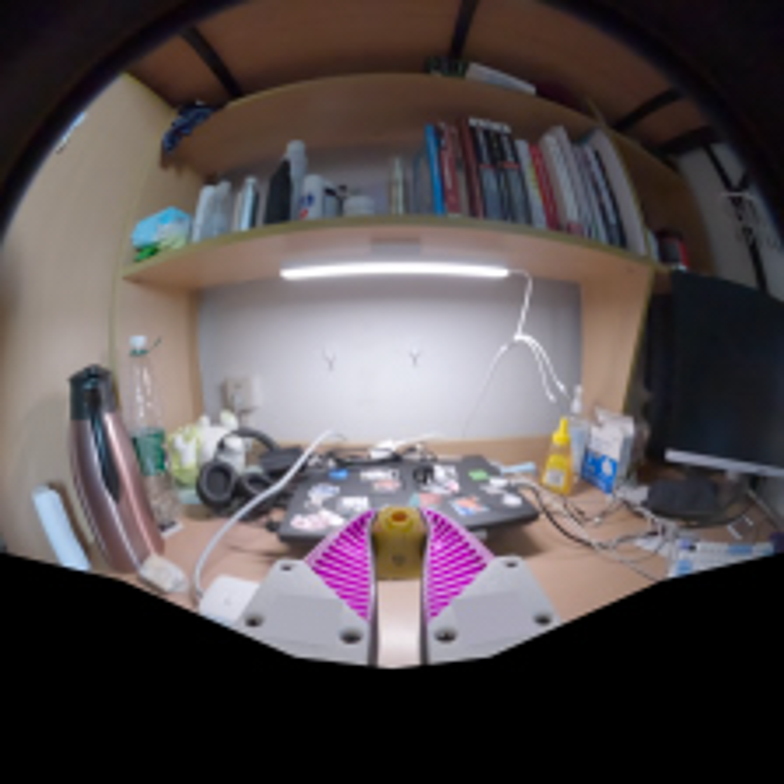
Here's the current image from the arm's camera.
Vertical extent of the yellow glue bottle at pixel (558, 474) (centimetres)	12.9
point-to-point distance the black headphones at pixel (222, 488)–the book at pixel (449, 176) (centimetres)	66.2
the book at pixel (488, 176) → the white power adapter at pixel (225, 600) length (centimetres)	69.9
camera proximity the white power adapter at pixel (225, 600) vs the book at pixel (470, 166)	white power adapter
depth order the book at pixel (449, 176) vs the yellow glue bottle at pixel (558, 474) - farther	yellow glue bottle
